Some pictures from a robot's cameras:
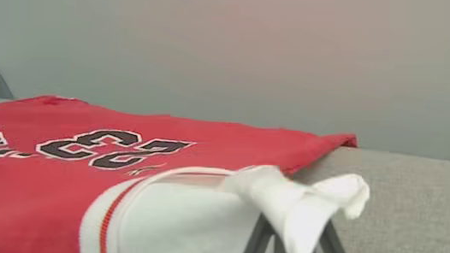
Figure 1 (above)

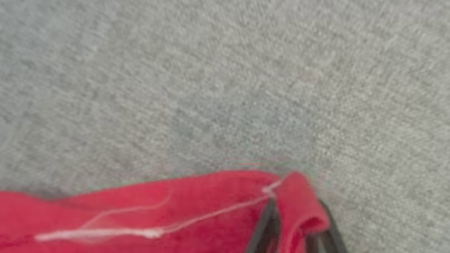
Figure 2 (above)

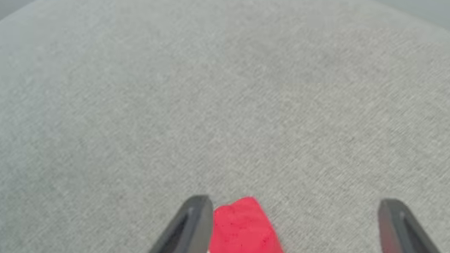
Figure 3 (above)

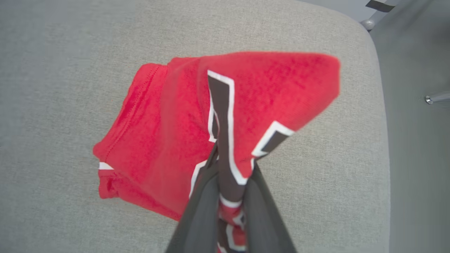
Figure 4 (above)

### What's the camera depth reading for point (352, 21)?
32.3 cm.

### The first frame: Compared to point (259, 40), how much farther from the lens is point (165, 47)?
8.0 cm.

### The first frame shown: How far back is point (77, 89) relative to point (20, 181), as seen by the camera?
55.1 cm.

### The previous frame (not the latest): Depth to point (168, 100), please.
35.7 cm.

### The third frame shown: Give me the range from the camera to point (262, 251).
22.7 cm.

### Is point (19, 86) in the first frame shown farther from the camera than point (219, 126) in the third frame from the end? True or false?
True.

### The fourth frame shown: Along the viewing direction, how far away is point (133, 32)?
25.5 cm.

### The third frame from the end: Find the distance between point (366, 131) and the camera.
9.7 cm.

